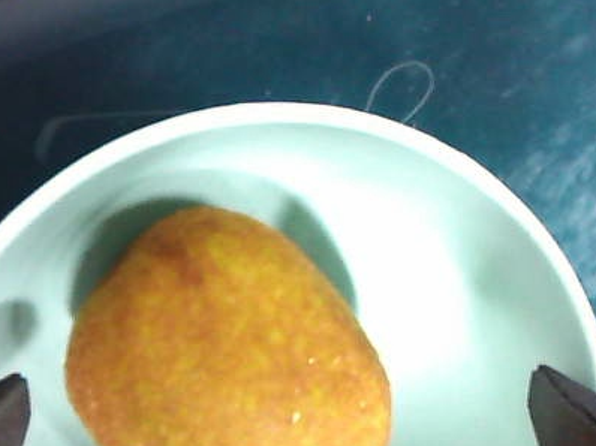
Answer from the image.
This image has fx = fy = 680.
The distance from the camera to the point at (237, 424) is 0.126m.
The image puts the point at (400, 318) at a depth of 0.172m.
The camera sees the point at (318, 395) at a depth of 0.131m.
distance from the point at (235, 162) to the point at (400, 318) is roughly 0.058m
